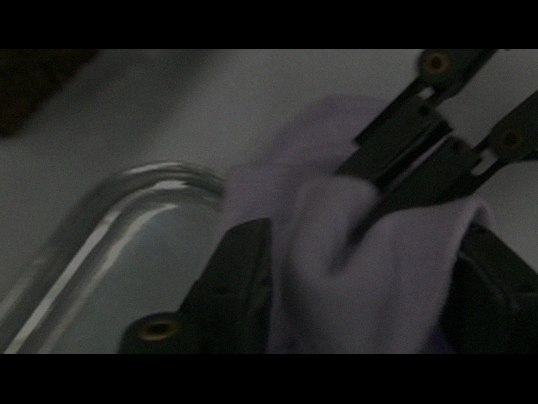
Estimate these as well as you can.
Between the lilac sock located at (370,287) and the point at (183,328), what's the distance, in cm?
About 3.5 cm, straight-line.

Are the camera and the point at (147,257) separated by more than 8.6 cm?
yes

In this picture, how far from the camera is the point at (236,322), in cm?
6.9 cm.

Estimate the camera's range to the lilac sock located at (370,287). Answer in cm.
It's 8.1 cm away.

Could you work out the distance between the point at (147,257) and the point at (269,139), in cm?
Approximately 5.9 cm.

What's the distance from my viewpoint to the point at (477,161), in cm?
Maybe 10.2 cm.

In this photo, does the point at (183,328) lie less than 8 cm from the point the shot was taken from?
yes

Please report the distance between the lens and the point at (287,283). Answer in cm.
The depth is 8.7 cm.

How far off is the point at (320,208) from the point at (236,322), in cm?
Somewhere around 3.3 cm.

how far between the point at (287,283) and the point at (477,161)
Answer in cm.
approx 5.5 cm

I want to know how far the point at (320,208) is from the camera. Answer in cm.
I'd estimate 9.2 cm.

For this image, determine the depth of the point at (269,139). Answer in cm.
Somewhere near 15.9 cm.

